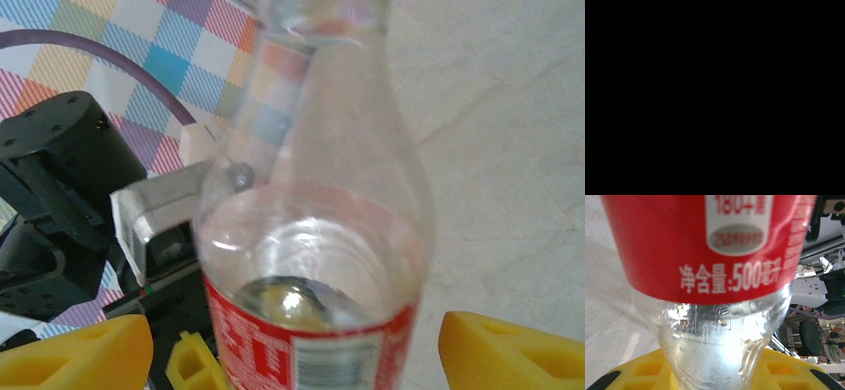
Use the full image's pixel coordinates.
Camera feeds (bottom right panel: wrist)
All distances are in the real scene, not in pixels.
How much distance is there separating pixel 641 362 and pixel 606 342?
9.35 inches

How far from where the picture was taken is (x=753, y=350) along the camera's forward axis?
0.066 metres

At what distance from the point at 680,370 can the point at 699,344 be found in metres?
0.015

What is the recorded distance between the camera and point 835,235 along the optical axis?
0.565 meters

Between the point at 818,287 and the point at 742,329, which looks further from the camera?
the point at 818,287

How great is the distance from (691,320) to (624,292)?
289mm

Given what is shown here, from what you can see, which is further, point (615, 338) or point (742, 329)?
point (615, 338)

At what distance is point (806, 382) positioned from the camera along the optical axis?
5.6cm

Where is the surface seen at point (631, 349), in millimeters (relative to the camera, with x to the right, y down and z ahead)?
(-144, 101, 281)

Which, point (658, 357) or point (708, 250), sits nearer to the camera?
point (708, 250)

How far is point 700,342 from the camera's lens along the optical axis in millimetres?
61

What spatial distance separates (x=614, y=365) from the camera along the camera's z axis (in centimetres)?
25.3

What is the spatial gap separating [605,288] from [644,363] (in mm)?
264

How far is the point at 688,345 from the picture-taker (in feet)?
0.203

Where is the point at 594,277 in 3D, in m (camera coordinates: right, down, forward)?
(-0.201, -0.027, 0.268)

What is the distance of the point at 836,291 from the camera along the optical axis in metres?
0.355

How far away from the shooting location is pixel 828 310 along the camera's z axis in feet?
1.206
